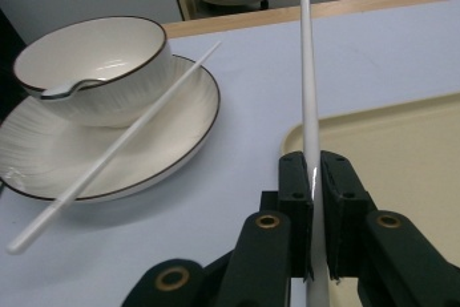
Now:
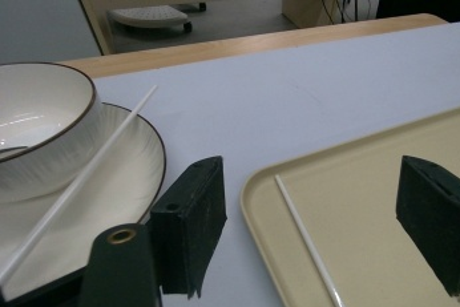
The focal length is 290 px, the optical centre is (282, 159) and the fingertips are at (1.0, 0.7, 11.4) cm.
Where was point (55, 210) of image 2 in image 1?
[127, 135]
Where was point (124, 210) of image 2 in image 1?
[180, 145]
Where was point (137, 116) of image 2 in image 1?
[200, 67]
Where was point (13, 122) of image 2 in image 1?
[108, 67]
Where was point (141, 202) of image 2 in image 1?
[193, 140]
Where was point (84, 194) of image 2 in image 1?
[153, 128]
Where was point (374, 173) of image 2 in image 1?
[423, 137]
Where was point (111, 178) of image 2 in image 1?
[173, 119]
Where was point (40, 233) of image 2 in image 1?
[114, 152]
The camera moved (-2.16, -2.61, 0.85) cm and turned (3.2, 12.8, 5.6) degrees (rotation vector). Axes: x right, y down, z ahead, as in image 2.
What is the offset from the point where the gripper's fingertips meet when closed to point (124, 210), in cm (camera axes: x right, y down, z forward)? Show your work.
In image 1: (180, 145)
Lens distortion: small
Corrected for the turn = (180, 145) rotated by (-3.2, -12.8, -5.6) degrees = (99, 175)
Shift in y = 175 - 210 = -35 px
Pixels from centre = 175 - 159 = 16 px
Depth = (focal length * move down - pixels from centre * move ahead) / shift = (290 * (-2.61) - 16 * 0.85) / (-35) = (-756.9 - 13.6) / (-35) = -770.5 / (-35) = 22.0 cm
Right of the camera = (x - centre x) * depth / focal length = (124 - 282) * 22.0 / 290 = -12.0 cm
Down from the camera = (y - centre y) * depth / focal length = (210 - 159) * 22.0 / 290 = 3.9 cm
From the fingertips = (right, down, depth) - fingertips = (-12.0, 3.9, 22.0) - (1.0, 0.7, 11.4) = (-13.0, 3.2, 10.6) cm
Between the fingers? no
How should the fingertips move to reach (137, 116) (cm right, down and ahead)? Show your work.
In image 1: (200, 67)
Lens distortion: small
Corrected for the turn = (200, 67) rotated by (-3.2, -12.8, -5.6) degrees = (117, 89)
Shift in y = 89 - 116 = -27 px
Pixels from centre = 89 - 159 = -70 px
Depth = (focal length * move down - pixels from centre * move ahead) / shift = (290 * (-2.61) - (-70) * 0.85) / (-27) = (-756.9 - (-59.5)) / (-27) = -697.4 / (-27) = 25.8 cm
Right of the camera = (x - centre x) * depth / focal length = (137 - 282) * 25.8 / 290 = -12.9 cm
Down from the camera = (y - centre y) * depth / focal length = (116 - 159) * 25.8 / 290 = -3.8 cm
From the fingertips = (right, down, depth) - fingertips = (-12.9, -3.8, 25.8) - (1.0, 0.7, 11.4) = (-13.9, -4.5, 14.4) cm
Between the fingers? no
